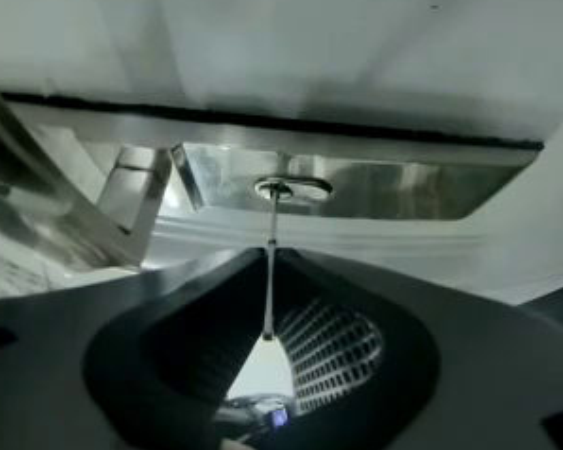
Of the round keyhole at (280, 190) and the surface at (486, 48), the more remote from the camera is the round keyhole at (280, 190).
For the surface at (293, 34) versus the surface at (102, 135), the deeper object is the surface at (102, 135).
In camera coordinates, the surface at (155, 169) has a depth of 13 cm.
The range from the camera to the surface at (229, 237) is 24 cm.
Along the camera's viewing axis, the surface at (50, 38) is 8 cm out.
